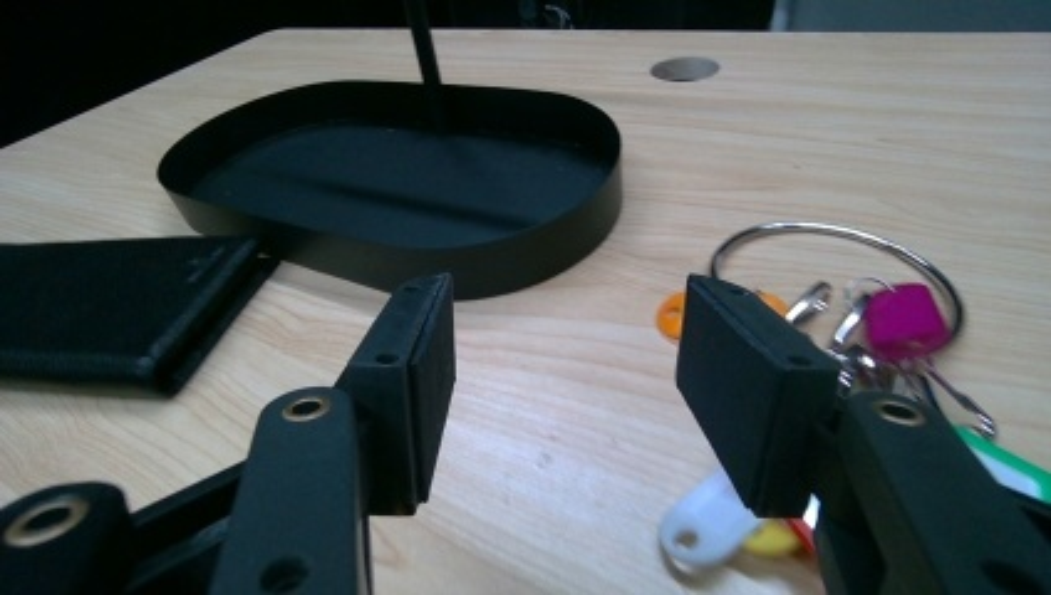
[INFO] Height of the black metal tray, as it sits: 0.029 meters
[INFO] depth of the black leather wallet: 0.238 meters
